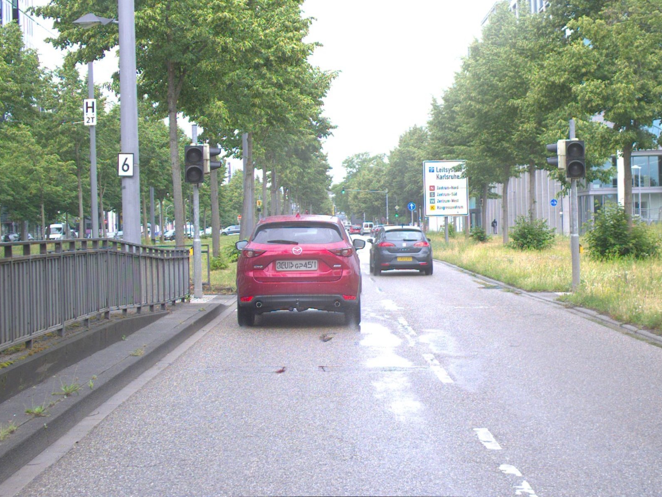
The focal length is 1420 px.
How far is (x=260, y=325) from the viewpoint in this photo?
20381 millimetres

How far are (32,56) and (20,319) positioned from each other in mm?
50766

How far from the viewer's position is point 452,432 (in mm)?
10341

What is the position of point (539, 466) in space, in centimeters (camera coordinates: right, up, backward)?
(132, -137, -897)

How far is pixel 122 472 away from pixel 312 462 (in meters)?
1.21

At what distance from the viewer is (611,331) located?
1951cm

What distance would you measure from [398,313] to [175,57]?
403 inches

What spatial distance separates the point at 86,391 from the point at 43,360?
3.11 feet

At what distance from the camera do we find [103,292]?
15834 millimetres

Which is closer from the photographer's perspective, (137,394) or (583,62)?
(137,394)

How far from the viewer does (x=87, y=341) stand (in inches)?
544

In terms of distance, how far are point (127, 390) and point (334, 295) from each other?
7.57 m

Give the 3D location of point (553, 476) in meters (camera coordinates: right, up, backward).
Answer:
(1.35, -1.37, -8.59)

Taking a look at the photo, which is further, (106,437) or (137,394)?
(137,394)

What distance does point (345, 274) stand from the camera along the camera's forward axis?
1991 cm

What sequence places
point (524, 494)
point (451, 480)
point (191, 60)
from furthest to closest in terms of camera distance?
point (191, 60) → point (451, 480) → point (524, 494)

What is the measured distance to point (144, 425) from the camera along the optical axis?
1079 cm

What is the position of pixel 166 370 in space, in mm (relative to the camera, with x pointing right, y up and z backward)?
(-1713, -1262, -14840)

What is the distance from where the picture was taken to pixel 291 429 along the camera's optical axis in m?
10.6

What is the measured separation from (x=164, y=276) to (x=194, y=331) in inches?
118

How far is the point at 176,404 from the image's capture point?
12030 mm

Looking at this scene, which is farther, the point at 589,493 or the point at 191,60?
the point at 191,60

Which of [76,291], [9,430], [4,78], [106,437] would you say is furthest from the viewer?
[4,78]
